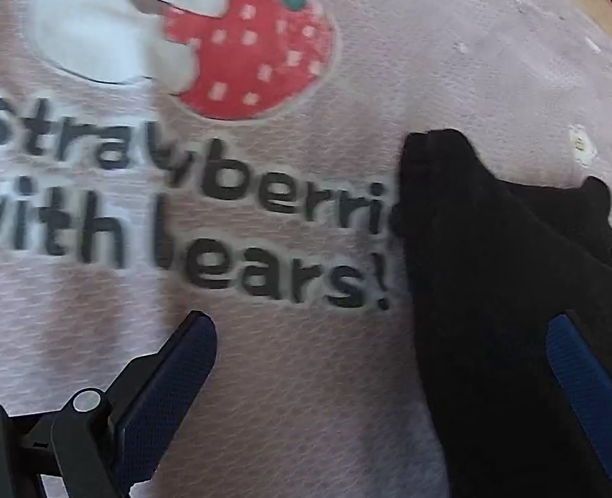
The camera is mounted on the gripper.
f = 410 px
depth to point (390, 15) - 7.9 inches
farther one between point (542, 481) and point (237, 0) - Point (237, 0)
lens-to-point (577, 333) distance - 3.4 inches
